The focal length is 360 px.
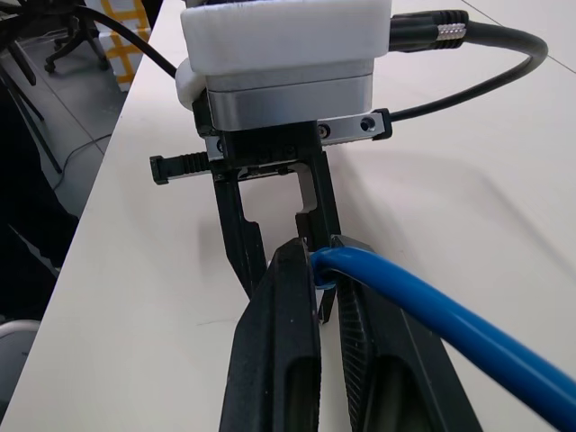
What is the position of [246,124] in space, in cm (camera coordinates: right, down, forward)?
(-1.1, -2.7, 10.4)

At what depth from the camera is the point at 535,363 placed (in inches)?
1.94

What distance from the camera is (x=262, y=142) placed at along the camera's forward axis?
128 millimetres

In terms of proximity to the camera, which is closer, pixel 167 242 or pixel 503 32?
pixel 503 32

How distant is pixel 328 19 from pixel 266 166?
0.061 metres

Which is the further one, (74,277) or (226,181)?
(74,277)

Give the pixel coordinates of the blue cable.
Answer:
(433, 317)

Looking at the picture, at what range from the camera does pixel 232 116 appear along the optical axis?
0.102 meters

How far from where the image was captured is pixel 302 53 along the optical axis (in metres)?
0.090

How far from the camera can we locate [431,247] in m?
0.197

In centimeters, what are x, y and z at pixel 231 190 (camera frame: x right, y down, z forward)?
(-2.1, -1.1, 13.8)

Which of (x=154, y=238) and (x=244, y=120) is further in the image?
(x=154, y=238)

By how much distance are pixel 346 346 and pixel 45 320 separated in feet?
0.574

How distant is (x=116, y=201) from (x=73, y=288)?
6.2 cm

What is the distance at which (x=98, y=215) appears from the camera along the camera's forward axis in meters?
0.223

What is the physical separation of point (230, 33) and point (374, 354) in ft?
0.251

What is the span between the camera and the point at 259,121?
104mm

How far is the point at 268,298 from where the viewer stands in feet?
0.232
